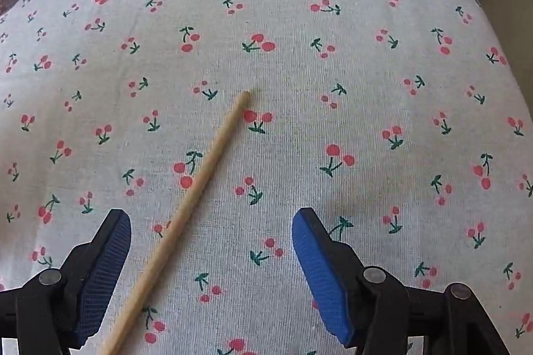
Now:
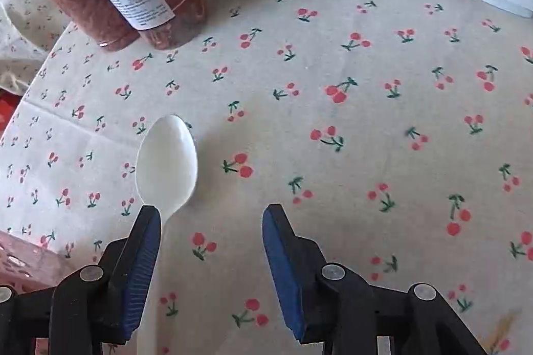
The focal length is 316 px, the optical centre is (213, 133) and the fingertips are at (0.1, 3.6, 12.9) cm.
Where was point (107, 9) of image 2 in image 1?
out of view
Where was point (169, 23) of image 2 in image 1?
out of view
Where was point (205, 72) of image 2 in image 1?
[23, 19]
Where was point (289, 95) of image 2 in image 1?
[72, 12]
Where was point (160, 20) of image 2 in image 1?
out of view
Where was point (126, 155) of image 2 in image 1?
out of view
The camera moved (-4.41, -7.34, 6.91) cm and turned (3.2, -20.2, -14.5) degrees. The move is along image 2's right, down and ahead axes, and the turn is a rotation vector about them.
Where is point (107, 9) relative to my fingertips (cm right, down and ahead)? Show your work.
Same point in image 1: out of view, so can't triangulate
Depth by eye ≈ 22.6 cm
Right of the camera ≈ -8.4 cm
Down from the camera ≈ -9.8 cm
From the fingertips = (right, down, depth) - fingertips = (-8.4, -9.8, 22.6) - (0.1, 3.6, 12.9) = (-8.5, -13.4, 9.7) cm
Between the fingers? no
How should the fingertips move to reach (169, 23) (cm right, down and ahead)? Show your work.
Same point in image 1: out of view, so can't triangulate
Depth by eye ≈ 20.9 cm
Right of the camera ≈ -3.1 cm
Down from the camera ≈ -7.7 cm
From the fingertips = (right, down, depth) - fingertips = (-3.1, -7.7, 20.9) - (0.1, 3.6, 12.9) = (-3.2, -11.3, 8.0) cm
Between the fingers? no
